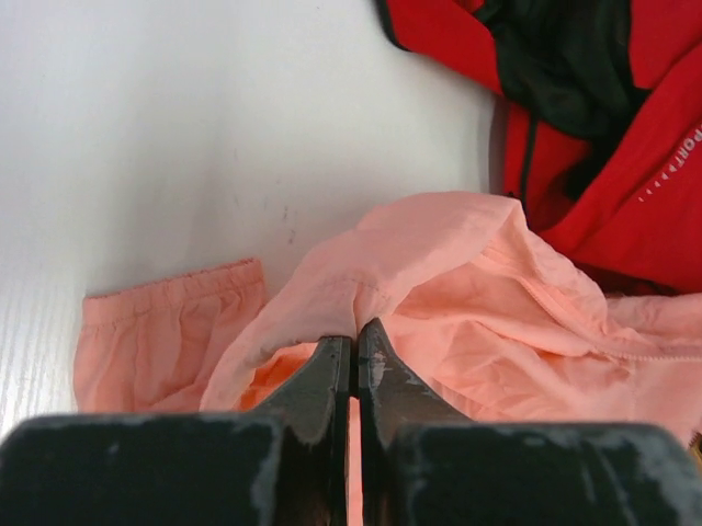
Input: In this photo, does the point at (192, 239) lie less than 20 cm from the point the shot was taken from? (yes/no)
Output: no
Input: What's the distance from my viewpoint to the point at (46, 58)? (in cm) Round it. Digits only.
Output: 26
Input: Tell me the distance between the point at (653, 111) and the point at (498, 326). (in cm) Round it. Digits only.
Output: 24
